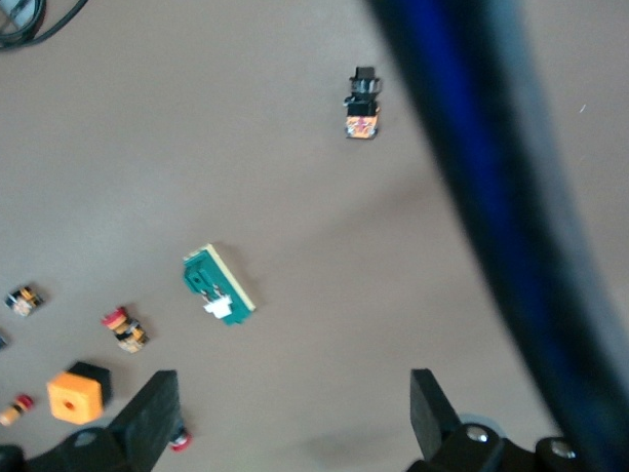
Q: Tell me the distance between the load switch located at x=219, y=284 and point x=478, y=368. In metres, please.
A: 0.396m
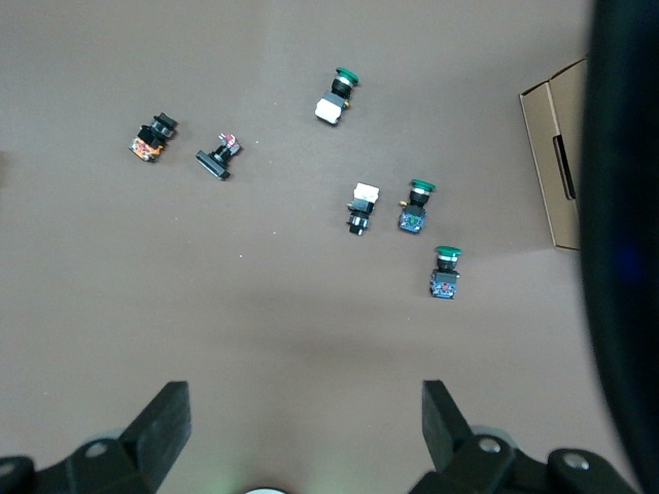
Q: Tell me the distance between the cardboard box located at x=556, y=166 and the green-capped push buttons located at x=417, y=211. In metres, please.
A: 0.201m
